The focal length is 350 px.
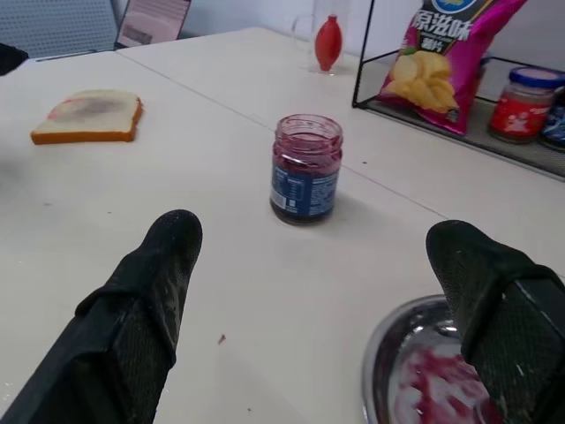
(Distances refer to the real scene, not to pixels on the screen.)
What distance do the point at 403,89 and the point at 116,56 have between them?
20.76 inches

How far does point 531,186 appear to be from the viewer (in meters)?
0.374

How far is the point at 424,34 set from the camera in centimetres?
42.9

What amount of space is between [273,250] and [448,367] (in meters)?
0.143

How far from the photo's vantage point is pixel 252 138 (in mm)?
426

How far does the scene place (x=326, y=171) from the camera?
0.270 meters

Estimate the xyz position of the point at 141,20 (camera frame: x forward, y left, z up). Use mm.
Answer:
(1050, 417, 584)

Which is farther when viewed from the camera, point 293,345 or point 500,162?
point 500,162

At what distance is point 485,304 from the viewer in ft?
0.237

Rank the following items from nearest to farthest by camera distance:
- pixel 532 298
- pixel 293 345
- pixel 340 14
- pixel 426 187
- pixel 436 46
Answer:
pixel 532 298 < pixel 293 345 < pixel 426 187 < pixel 436 46 < pixel 340 14

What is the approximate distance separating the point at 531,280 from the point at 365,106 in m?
0.485

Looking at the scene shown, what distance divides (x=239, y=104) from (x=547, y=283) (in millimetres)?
481

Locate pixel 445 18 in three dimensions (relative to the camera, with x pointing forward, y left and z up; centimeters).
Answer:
(40.9, -19.8, 23.1)

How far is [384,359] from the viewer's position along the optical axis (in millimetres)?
192

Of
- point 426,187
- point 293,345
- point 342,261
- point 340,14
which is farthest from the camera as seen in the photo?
point 340,14

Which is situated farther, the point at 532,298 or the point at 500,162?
the point at 500,162

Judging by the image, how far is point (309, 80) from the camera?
0.600 m

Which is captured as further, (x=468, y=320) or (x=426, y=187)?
(x=426, y=187)

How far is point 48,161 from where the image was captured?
0.362m

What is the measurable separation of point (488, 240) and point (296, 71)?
0.607m

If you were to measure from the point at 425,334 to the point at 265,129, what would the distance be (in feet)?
1.028

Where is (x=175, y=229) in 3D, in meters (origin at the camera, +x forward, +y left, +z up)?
(0.090, 0.027, -0.004)

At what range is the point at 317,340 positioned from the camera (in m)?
0.218
